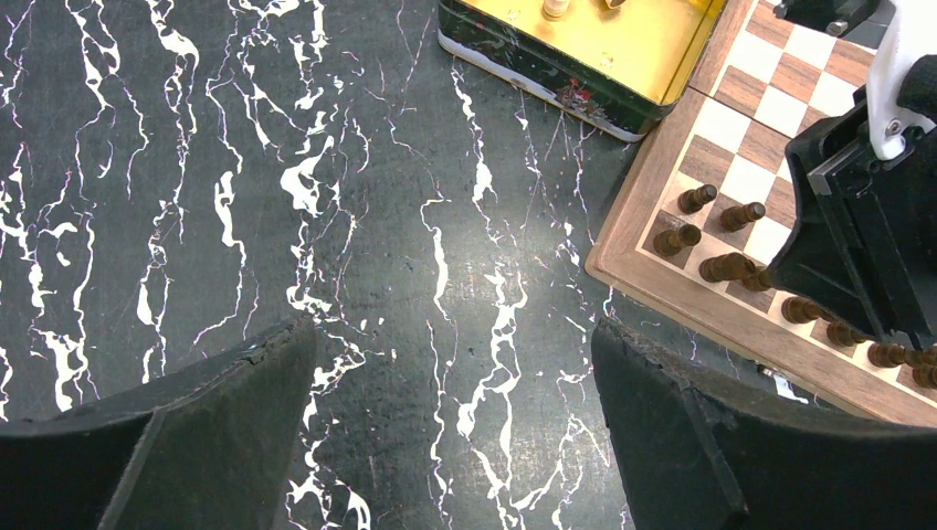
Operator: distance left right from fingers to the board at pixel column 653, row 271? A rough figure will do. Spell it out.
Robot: Five inches right.
